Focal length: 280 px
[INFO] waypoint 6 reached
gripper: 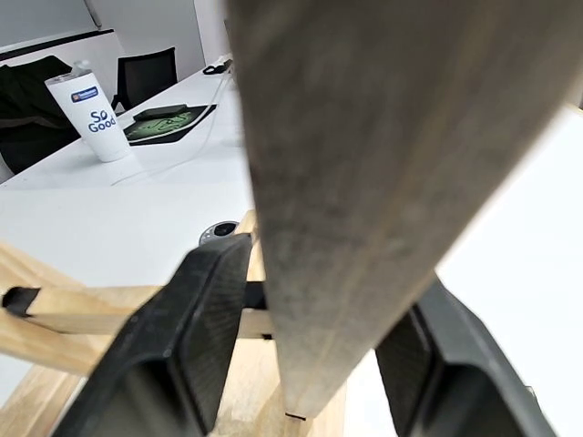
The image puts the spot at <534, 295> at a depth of 8.7 inches.
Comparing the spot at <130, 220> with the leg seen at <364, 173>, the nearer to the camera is the leg seen at <364, 173>.
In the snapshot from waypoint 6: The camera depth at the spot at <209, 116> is 29.9 inches.
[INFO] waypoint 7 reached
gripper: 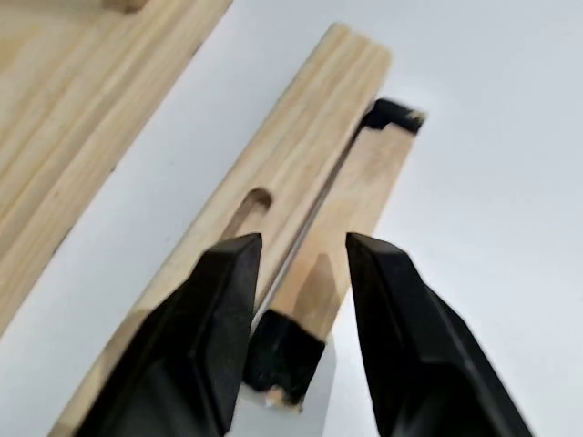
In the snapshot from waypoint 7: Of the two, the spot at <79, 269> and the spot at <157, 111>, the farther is the spot at <157, 111>.
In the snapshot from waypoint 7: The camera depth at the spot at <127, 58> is 4.9 inches.
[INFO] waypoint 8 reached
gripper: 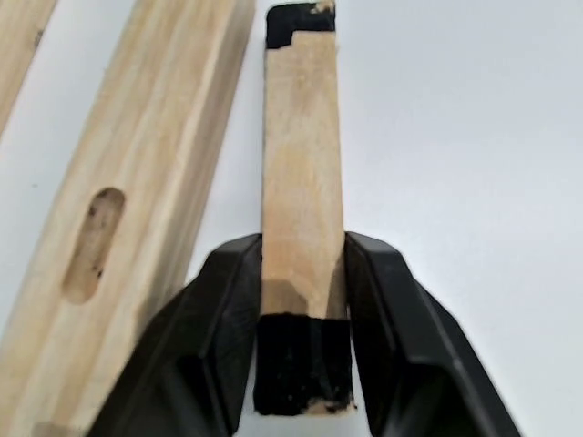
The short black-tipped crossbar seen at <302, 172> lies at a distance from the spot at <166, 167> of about 1.7 inches.
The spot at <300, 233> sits 3.6 inches from the camera.
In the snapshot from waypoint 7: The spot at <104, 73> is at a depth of 4.8 inches.
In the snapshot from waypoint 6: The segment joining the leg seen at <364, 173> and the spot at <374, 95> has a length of 0.4 inches.
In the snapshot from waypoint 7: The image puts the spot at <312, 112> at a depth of 4.8 inches.
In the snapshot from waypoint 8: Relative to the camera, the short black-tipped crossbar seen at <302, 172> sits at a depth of 3.8 inches.
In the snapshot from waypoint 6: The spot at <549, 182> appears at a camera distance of 12.7 inches.
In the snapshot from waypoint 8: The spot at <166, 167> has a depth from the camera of 3.3 inches.
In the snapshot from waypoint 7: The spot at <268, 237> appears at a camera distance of 4.1 inches.
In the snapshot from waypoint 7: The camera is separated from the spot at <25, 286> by 4.3 inches.
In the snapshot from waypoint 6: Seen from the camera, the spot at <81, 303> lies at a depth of 4.8 inches.
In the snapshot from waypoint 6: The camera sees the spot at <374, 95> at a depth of 1.3 inches.
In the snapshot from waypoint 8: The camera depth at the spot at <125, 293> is 2.9 inches.
